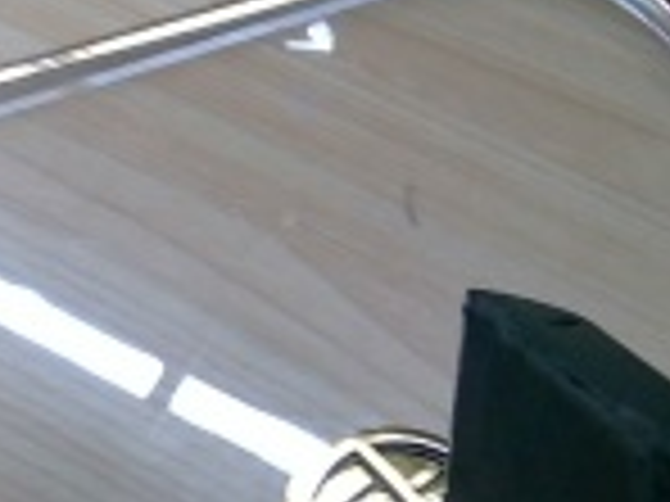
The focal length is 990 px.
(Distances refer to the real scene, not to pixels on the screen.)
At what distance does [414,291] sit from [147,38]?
82mm

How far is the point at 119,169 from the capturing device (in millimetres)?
197

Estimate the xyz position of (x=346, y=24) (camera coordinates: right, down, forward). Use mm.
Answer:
(1, -51, 232)

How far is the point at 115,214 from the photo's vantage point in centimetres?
19.1

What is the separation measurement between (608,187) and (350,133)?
5.3cm

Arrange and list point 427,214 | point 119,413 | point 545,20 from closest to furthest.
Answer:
point 119,413 < point 427,214 < point 545,20

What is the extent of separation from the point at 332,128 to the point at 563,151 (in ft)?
0.16

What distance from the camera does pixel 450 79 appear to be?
0.23 meters

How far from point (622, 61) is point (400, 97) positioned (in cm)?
5.3

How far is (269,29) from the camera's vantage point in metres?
0.23

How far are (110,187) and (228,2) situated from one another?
6.0 cm

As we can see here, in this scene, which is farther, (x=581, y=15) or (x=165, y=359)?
(x=581, y=15)

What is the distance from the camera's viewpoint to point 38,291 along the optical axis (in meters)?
0.18

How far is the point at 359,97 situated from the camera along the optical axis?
0.22 m

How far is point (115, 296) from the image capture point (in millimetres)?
181

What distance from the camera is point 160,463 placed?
0.540ft

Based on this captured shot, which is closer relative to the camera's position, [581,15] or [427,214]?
[427,214]

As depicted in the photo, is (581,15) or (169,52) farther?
(581,15)

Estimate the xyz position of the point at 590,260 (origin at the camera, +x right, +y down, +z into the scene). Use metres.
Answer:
(0.048, 0.002, 0.207)

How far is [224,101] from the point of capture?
0.21 meters

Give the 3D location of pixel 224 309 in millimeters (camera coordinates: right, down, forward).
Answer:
(-21, 11, 184)

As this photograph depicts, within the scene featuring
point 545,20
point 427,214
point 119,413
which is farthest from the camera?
point 545,20

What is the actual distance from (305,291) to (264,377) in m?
0.02
